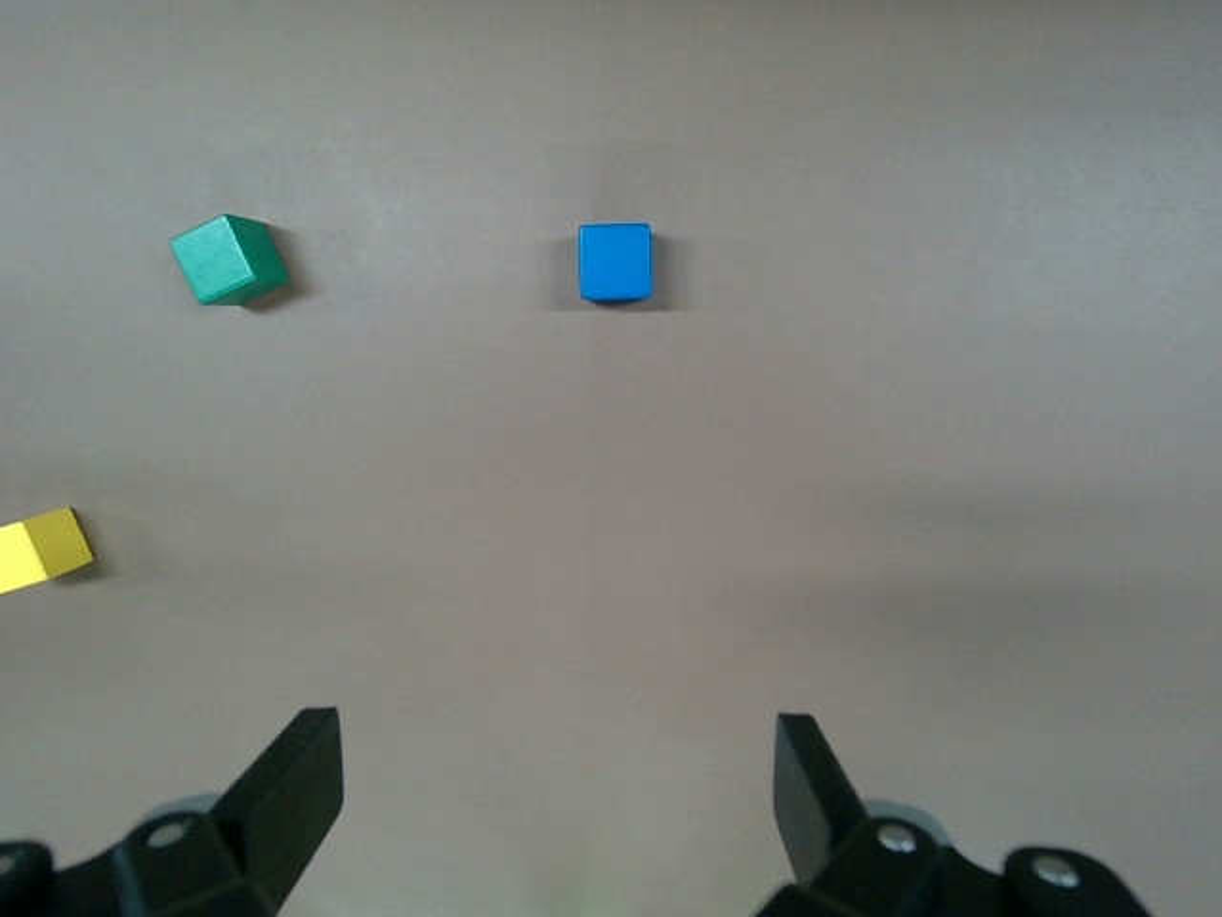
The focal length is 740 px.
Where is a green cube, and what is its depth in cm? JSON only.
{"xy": [230, 260], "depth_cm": 52.0}
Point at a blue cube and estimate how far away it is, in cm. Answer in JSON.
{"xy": [617, 260], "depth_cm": 49.8}
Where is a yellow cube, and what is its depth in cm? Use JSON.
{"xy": [44, 551], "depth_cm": 58.8}
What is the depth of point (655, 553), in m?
0.595
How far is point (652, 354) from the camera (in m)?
0.564
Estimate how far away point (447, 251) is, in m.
0.558
